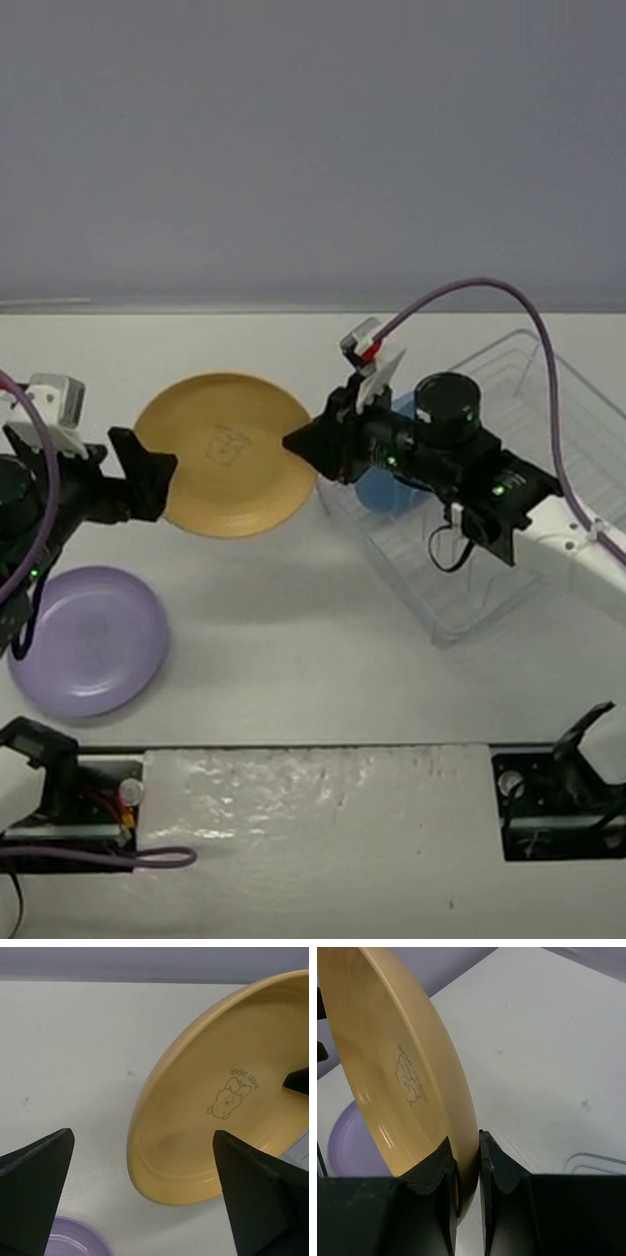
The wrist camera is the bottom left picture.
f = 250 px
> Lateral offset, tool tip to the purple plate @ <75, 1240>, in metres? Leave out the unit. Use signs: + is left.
0.101
